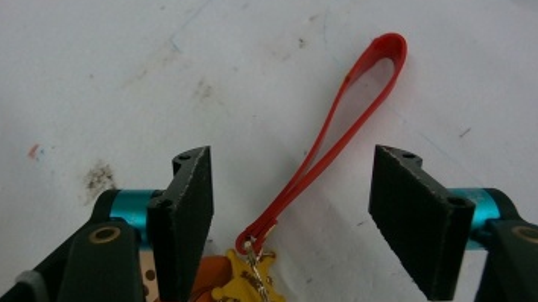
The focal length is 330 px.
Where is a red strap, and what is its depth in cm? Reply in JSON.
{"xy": [386, 47], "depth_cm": 14.1}
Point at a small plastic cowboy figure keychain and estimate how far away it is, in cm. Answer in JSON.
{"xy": [233, 284], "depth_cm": 11.9}
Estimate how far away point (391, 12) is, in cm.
15.3
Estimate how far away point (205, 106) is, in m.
0.167
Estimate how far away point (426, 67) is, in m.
0.142
